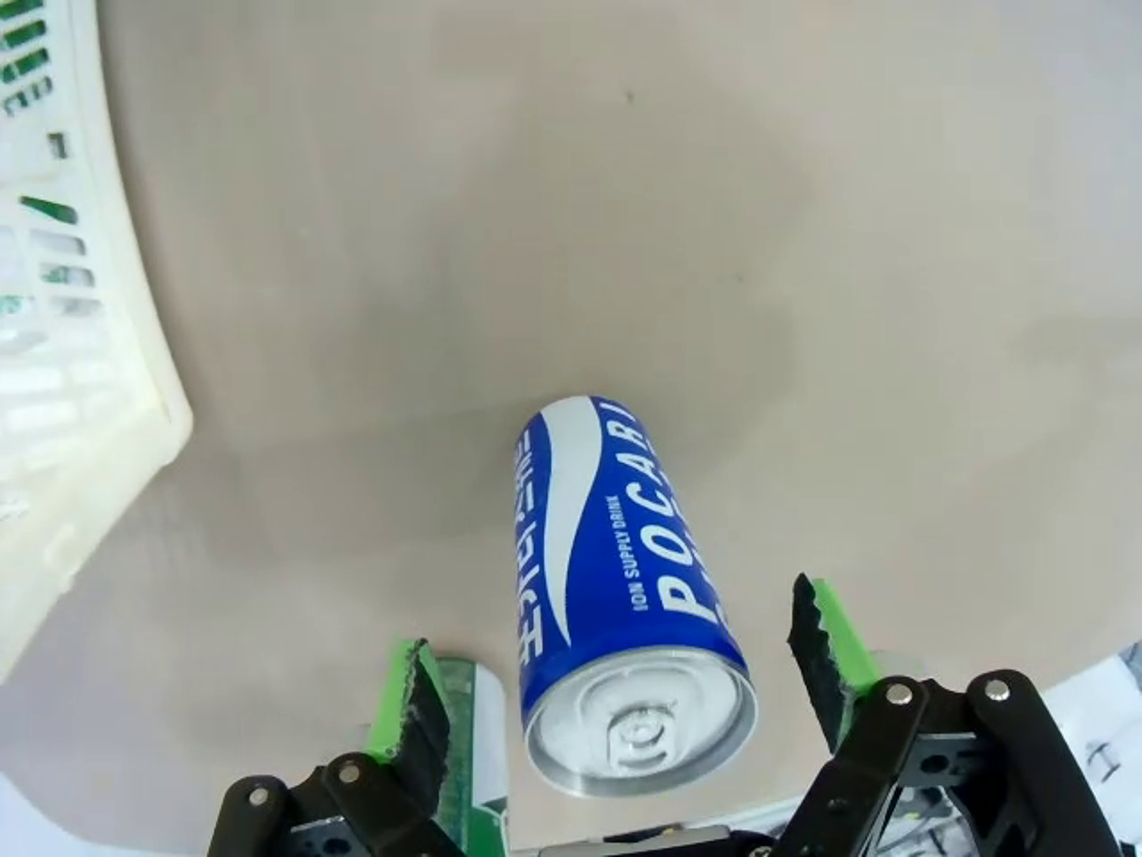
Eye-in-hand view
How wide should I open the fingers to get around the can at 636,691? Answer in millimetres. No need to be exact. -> approx. 46mm
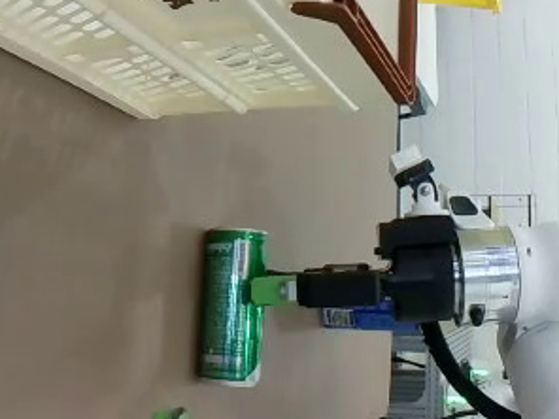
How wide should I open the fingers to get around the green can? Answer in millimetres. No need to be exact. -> approx. 50mm
